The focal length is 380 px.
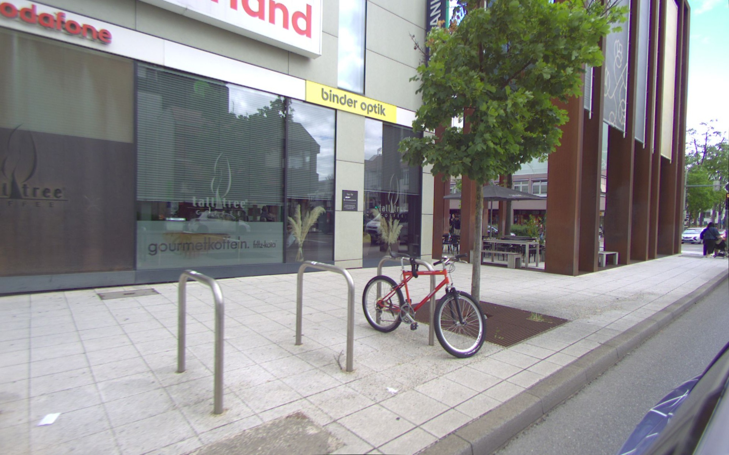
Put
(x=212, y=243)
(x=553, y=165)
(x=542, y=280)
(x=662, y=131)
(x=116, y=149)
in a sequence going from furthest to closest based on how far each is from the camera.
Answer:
(x=662, y=131) > (x=553, y=165) > (x=542, y=280) > (x=212, y=243) > (x=116, y=149)

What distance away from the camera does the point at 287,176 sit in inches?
336

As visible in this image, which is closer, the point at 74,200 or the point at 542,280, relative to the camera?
the point at 74,200

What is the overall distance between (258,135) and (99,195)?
3.18 meters

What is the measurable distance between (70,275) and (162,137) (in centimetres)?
269

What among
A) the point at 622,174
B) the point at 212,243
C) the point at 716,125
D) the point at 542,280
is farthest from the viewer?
the point at 716,125

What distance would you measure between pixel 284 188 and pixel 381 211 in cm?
307

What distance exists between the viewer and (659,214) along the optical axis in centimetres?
1627

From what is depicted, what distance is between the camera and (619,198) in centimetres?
1362

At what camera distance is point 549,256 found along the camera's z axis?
34.3ft

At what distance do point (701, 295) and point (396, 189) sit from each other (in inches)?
283

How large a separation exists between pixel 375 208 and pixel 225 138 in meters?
4.50

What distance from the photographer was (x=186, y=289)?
6586 mm

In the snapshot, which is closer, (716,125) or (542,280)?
(542,280)

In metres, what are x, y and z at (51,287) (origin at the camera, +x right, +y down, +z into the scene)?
(-4.85, 0.98, 5.93)

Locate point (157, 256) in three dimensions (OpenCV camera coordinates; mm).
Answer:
(-3722, 589, 6956)

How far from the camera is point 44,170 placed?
19.3 ft

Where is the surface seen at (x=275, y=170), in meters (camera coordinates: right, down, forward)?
(-1.90, -1.15, 8.52)

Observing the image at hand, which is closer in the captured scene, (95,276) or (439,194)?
(95,276)

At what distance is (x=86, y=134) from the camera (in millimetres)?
6218

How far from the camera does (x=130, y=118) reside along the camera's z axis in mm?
6598

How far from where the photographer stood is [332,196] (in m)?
9.51

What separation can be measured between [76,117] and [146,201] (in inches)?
64.4
